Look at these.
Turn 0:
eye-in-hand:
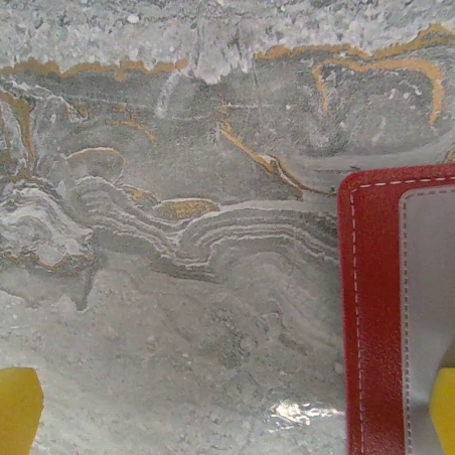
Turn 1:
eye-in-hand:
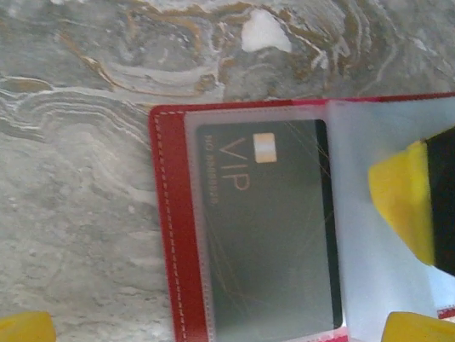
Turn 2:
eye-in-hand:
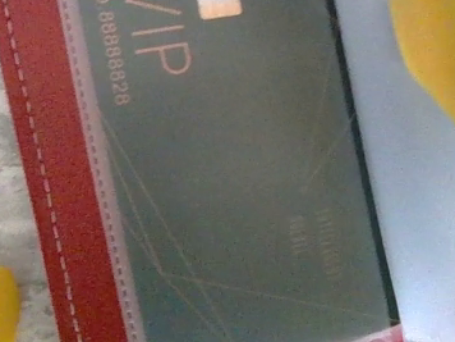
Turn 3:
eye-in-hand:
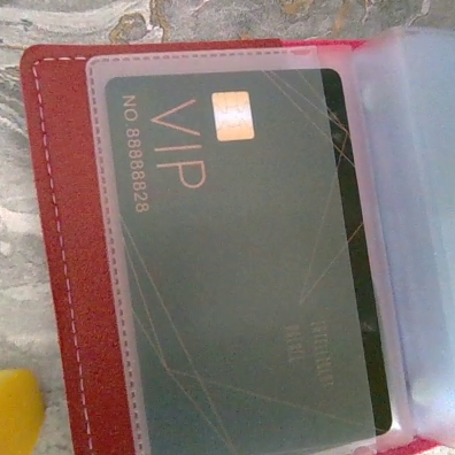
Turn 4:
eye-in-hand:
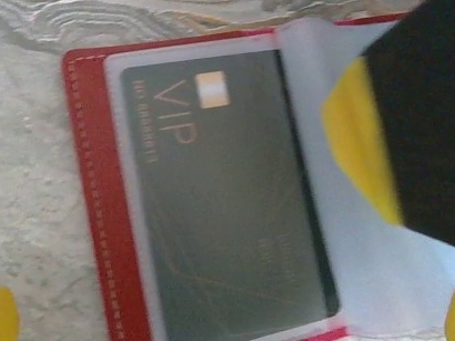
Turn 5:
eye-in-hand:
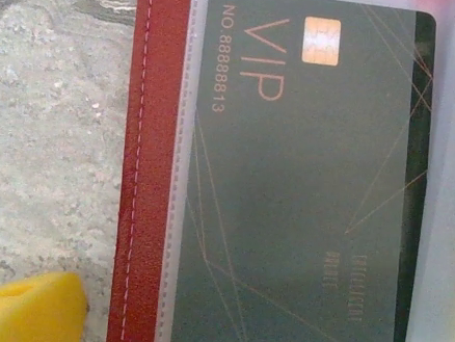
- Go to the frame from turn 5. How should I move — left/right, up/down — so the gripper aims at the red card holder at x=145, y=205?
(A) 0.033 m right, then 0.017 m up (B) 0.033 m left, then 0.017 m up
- B
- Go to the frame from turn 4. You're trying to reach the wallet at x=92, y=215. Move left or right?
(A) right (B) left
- B
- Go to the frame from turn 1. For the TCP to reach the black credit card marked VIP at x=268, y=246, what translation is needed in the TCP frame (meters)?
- 0.019 m right, then 0.002 m up, then 0.041 m forward.
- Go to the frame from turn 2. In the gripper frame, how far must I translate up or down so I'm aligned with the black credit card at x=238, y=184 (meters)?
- 0.015 m up.
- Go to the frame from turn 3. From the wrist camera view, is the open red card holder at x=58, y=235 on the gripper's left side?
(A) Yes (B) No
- A
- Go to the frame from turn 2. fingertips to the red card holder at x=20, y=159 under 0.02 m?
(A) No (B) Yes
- A
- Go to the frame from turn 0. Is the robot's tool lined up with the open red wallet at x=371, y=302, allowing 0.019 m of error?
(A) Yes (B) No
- B
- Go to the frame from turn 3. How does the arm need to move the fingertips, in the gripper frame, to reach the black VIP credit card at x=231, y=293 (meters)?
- 0.005 m left, then 0.017 m up, then 0.012 m forward.
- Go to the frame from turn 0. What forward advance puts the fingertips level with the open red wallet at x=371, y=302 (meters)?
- 0.010 m.
